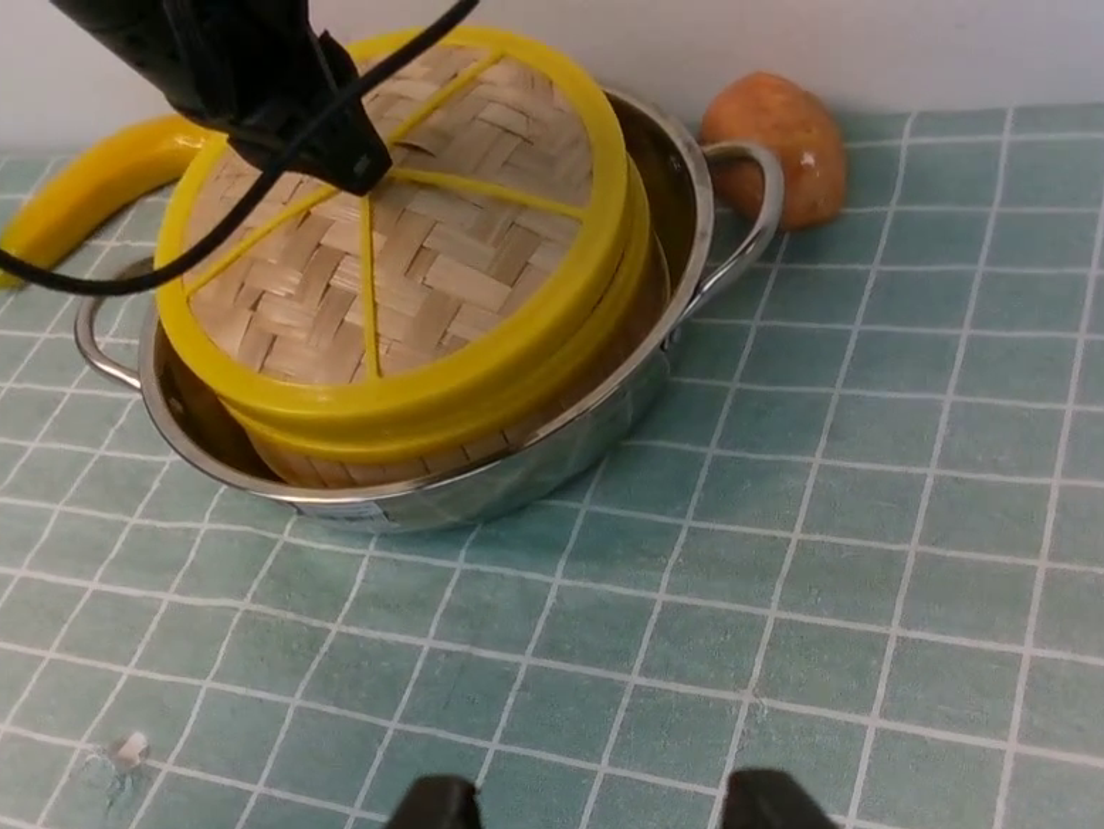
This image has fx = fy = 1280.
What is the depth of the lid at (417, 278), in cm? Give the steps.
Physical size ≈ 21.6 cm
Edge pixels: (258, 429), (607, 100)
Size in the image = sqrt((607 - 258)^2 + (429 - 100)^2) = 480 px
Depth = focal length * physical size / size in the image = 1280 * 21.6 / 480 = 57.6 cm
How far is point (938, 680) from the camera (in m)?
0.490
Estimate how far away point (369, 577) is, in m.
0.614
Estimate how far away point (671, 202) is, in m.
0.613
